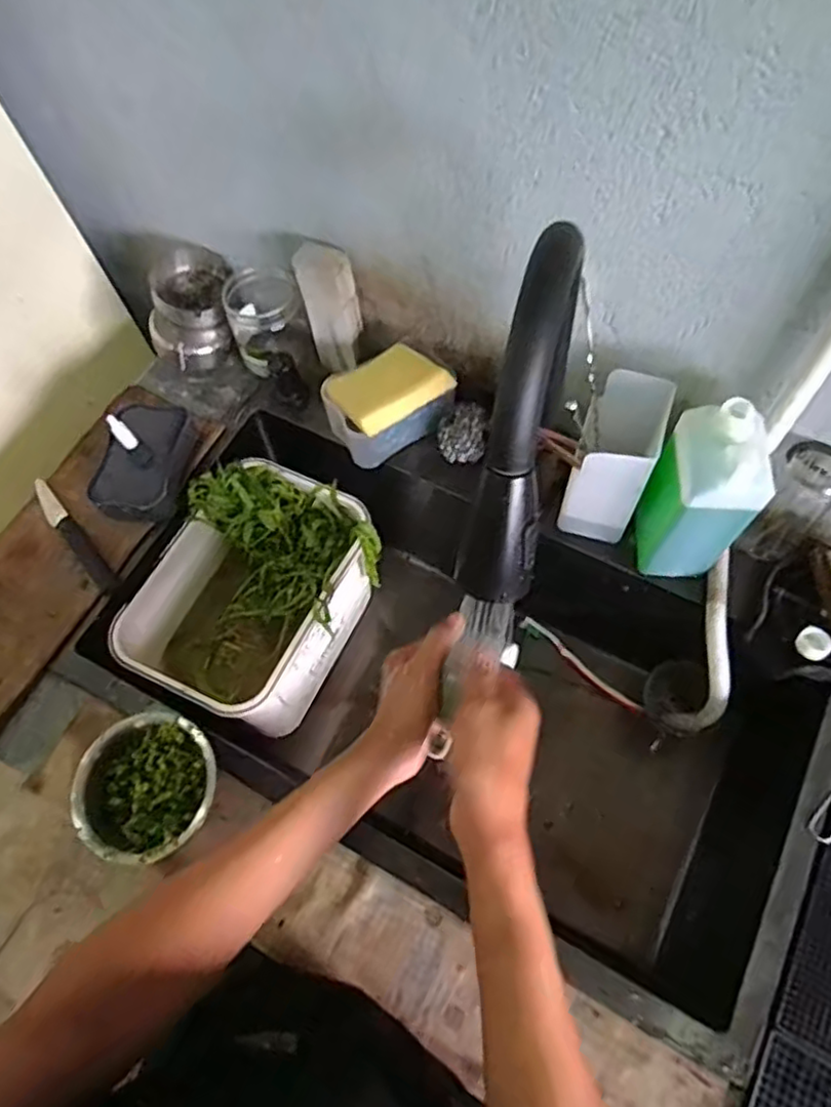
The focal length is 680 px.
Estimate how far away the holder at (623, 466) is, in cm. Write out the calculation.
Opposite edges: (641, 373), (593, 540)
Physical size across the line of sight ~ 17.3 cm
Apparent size = sqrt((641 - 593)**2 + (540 - 373)**2) = 174 px
Distance = focal length * physical size / apparent size = 680 * 17.3 / 174 = 67.6 cm
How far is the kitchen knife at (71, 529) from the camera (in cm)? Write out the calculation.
Opposite edges: (34, 484), (113, 590)
Physical size across the line of sight ~ 14.9 cm
Apparent size = sqrt((113 - 34)**2 + (590 - 484)**2) = 132 px
Distance = focal length * physical size / apparent size = 680 * 14.9 / 132 = 76.8 cm
